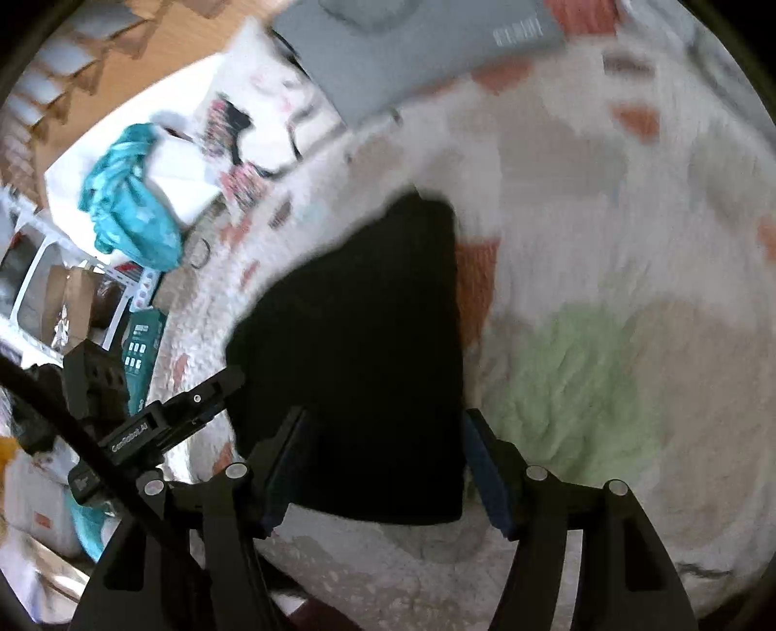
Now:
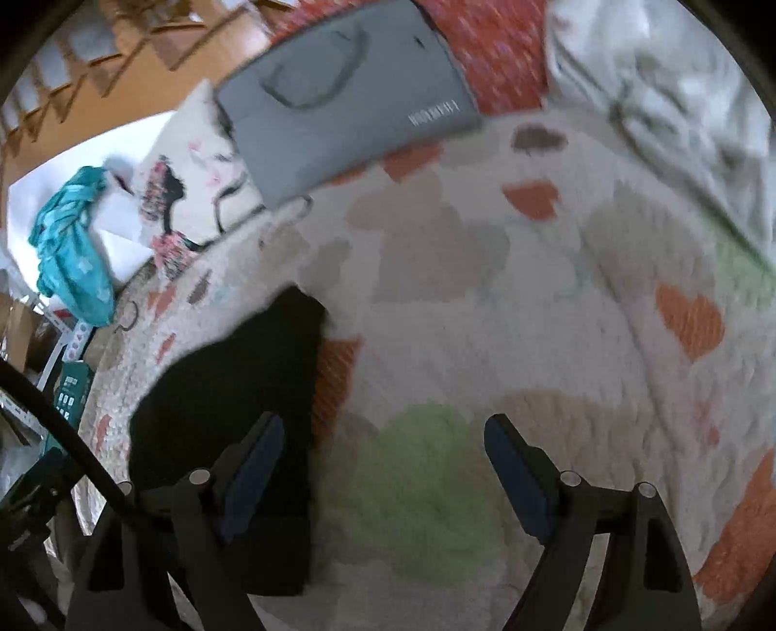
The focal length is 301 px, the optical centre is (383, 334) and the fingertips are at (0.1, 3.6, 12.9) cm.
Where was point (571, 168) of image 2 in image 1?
[666, 94]
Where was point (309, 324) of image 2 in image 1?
[439, 224]
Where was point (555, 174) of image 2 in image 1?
[652, 97]
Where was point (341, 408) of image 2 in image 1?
[489, 307]
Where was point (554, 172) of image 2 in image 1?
[651, 96]
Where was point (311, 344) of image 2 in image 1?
[443, 244]
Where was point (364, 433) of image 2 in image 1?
[517, 333]
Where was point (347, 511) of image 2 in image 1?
[507, 416]
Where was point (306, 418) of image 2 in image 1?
[452, 320]
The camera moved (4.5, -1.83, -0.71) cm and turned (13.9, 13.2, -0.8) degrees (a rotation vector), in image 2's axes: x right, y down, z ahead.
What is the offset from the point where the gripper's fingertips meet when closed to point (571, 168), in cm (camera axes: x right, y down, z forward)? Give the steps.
Same point in image 1: (666, 94)
Lens distortion: too large to triangulate
Depth ≈ 20.3 cm
Right of the camera ≈ 17.1 cm
Down from the camera ≈ -15.2 cm
Offset = (right, down, depth) - fingertips = (17.1, -15.2, 20.3) - (0.1, 3.6, 12.9) = (17.0, -18.8, 7.4) cm
Between the fingers? no
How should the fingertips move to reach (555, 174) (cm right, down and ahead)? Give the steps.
Same point in image 1: (652, 97)
Lens distortion: too large to triangulate
Depth ≈ 21.0 cm
Right of the camera ≈ 15.5 cm
Down from the camera ≈ -14.5 cm
Offset = (right, down, depth) - fingertips = (15.5, -14.5, 21.0) - (0.1, 3.6, 12.9) = (15.4, -18.1, 8.1) cm
Between the fingers? no
